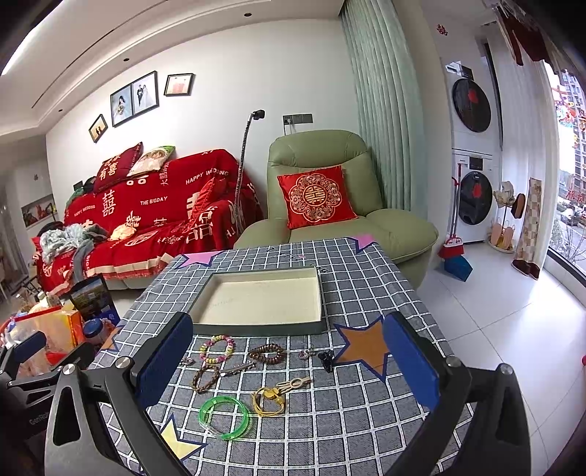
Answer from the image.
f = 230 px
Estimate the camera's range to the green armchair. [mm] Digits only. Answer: 927
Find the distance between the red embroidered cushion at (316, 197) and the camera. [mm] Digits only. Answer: 1293
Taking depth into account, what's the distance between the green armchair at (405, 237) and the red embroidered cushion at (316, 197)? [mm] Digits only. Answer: 578
